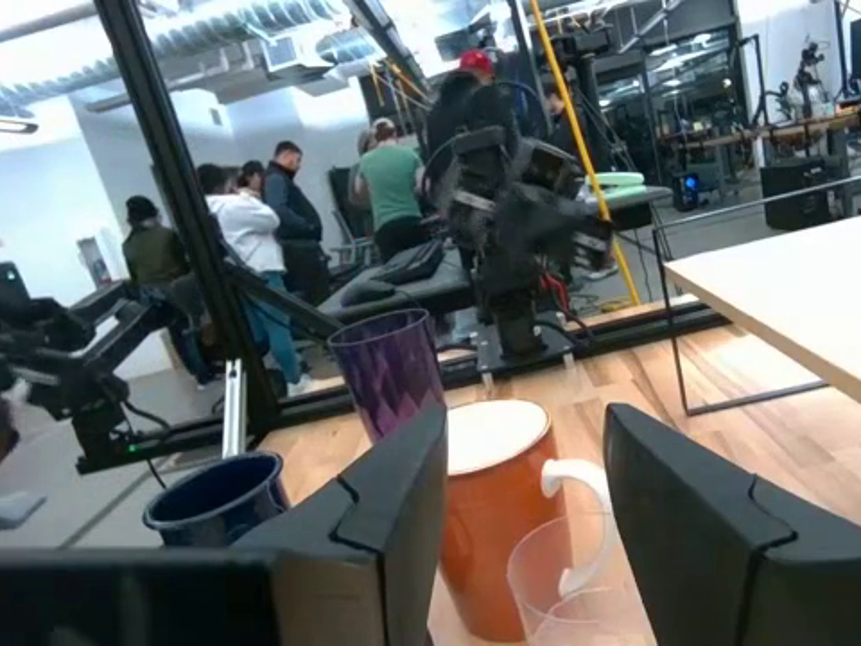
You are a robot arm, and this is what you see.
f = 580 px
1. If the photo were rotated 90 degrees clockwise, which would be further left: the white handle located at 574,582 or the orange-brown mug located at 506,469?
the white handle
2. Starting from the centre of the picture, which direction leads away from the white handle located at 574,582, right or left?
left
